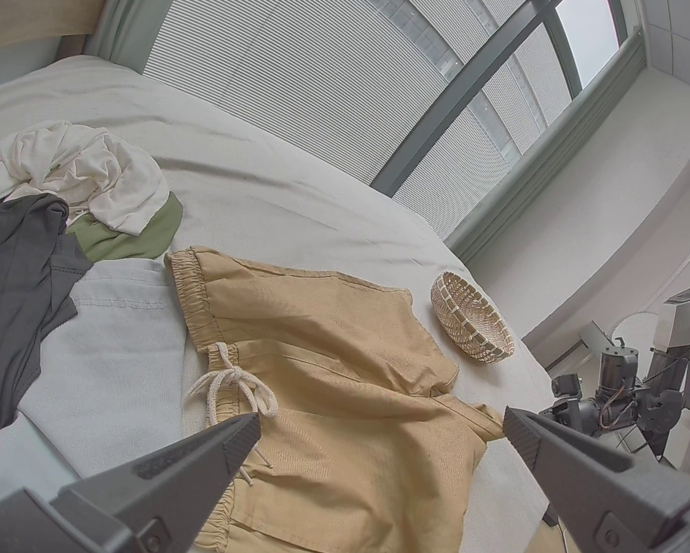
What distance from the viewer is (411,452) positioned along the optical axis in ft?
0.764

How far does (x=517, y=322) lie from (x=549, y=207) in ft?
3.150

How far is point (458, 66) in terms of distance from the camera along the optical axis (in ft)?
3.761

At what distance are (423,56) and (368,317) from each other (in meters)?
1.417

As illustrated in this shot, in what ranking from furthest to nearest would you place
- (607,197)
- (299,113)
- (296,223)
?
(607,197)
(299,113)
(296,223)

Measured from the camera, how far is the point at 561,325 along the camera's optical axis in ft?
6.258

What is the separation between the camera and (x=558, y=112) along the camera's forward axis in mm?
1329

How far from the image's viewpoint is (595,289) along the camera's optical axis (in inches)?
62.63

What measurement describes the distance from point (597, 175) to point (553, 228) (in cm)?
57.1

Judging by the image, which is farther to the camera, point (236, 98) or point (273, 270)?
point (236, 98)

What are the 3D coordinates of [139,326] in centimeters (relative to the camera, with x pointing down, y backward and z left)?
(4.3, -20.3, 19.0)

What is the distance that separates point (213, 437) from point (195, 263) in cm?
22.8

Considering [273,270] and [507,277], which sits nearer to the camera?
[273,270]

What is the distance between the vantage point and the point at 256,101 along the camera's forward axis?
1.032 meters

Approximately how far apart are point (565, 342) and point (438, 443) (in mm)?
2570

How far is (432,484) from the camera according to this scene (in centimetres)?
20.0

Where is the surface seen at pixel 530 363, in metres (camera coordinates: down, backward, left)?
(0.337, -0.822, -0.715)

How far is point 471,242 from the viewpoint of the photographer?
6.082ft

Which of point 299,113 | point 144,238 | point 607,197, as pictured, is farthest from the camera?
point 607,197

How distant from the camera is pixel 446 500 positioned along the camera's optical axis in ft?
0.597

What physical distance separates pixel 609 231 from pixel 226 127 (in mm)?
2297

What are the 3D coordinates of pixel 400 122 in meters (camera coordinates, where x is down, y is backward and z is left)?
(-0.881, -1.333, -0.295)

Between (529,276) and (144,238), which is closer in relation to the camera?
(144,238)
